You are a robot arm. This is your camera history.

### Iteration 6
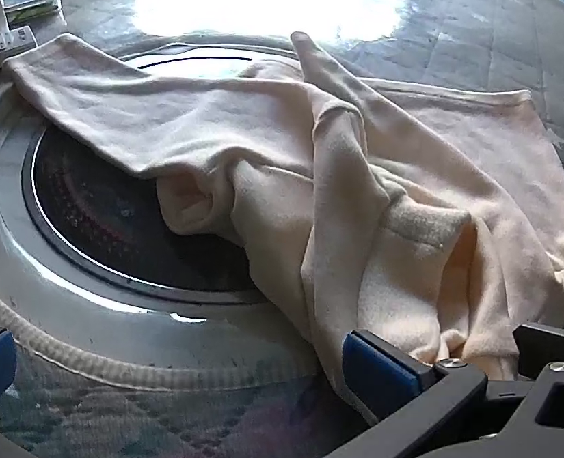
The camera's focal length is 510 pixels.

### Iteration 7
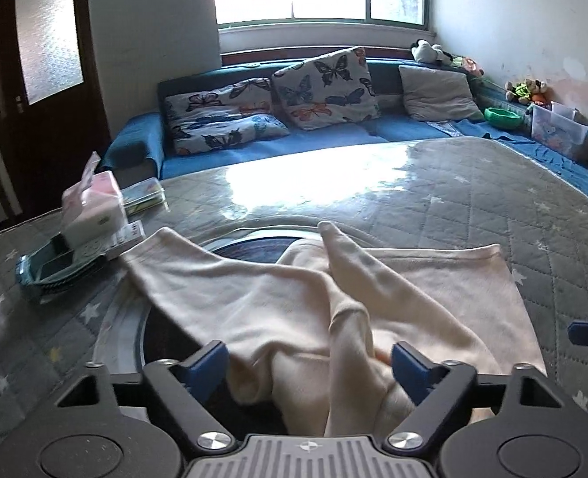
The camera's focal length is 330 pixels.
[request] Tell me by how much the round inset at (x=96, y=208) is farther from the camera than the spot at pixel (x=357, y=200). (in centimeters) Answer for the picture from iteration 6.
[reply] 5.3 centimeters
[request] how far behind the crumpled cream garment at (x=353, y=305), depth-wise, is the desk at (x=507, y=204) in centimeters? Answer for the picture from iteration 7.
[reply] 21.7 centimeters

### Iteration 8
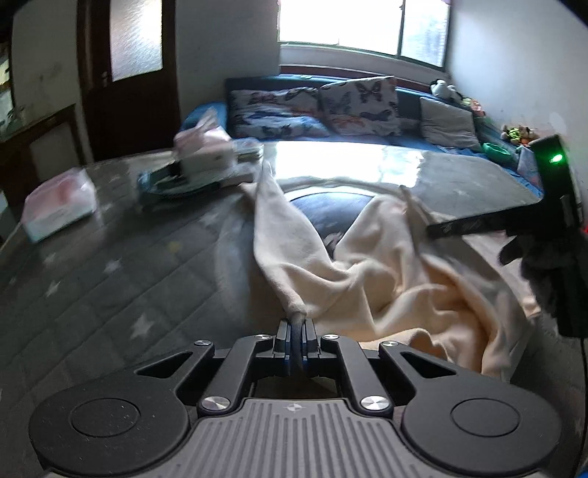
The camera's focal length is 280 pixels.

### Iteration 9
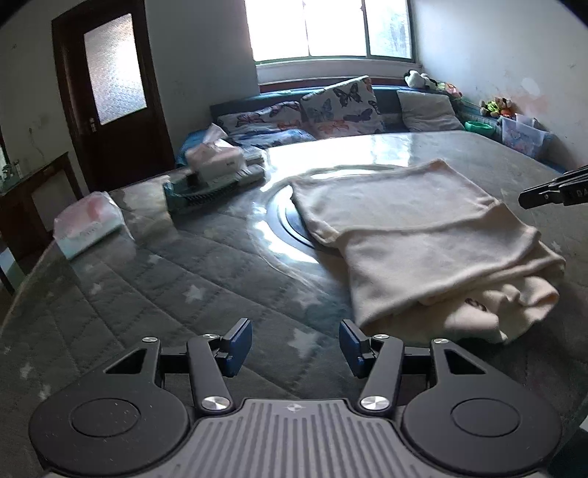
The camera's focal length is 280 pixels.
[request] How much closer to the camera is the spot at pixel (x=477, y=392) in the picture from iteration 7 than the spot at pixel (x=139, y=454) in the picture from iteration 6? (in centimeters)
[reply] 9.0 centimeters
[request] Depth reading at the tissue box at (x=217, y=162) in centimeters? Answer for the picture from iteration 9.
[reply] 45.1 centimeters

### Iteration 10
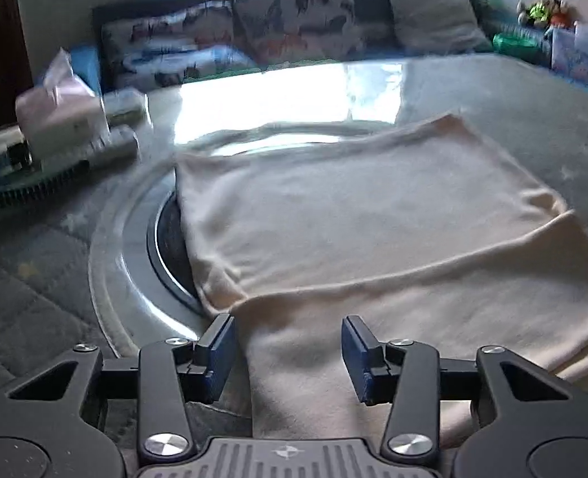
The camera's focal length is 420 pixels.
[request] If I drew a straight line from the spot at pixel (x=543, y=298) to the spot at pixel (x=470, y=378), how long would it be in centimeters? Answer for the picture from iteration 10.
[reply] 15.3 centimeters
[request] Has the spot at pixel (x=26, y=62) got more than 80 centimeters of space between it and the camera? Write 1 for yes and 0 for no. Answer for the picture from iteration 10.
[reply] 1
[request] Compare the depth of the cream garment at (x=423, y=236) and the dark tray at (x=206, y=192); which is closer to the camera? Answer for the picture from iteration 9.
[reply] The cream garment
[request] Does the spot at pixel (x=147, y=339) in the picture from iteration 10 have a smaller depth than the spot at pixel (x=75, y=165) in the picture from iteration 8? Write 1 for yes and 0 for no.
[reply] 1
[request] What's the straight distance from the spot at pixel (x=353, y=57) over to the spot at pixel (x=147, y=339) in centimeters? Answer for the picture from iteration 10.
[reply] 203.5 centimeters
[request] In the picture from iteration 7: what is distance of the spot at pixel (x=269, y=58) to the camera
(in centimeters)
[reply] 210.3 centimeters
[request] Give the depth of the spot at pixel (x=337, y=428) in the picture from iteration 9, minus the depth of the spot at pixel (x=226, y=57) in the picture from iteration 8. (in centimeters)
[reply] -153.1 centimeters
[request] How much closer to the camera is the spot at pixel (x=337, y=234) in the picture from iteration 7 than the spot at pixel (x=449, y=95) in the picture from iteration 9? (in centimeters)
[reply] 176.7 centimeters
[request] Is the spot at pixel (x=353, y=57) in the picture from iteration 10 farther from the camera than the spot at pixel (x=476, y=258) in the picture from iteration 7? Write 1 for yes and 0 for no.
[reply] 1
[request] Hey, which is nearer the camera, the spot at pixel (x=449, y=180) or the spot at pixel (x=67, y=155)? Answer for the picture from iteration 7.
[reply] The spot at pixel (x=449, y=180)
